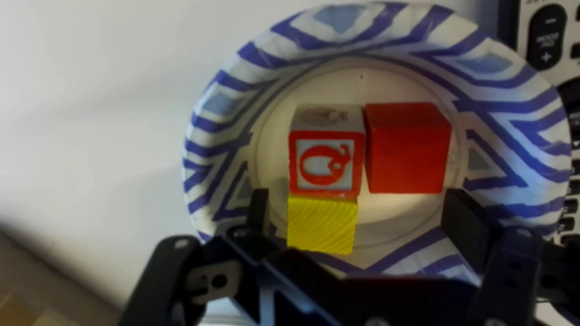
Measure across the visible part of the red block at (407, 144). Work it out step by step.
Actual span ≈ 3.9 cm
Endpoints: (407, 103), (407, 193)
Apparent span = 193 - 103 = 90 px
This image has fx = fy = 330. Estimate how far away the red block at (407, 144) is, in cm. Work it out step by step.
Distance from the camera = focal length · actual span / apparent span = 330 · 3.9 / 90 = 14.3 cm
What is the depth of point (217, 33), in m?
0.141
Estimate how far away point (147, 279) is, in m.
0.093
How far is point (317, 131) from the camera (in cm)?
12.9
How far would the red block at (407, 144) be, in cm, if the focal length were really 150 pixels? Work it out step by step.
Distance from the camera = focal length · actual span / apparent span = 150 · 3.9 / 90 = 6.5 cm
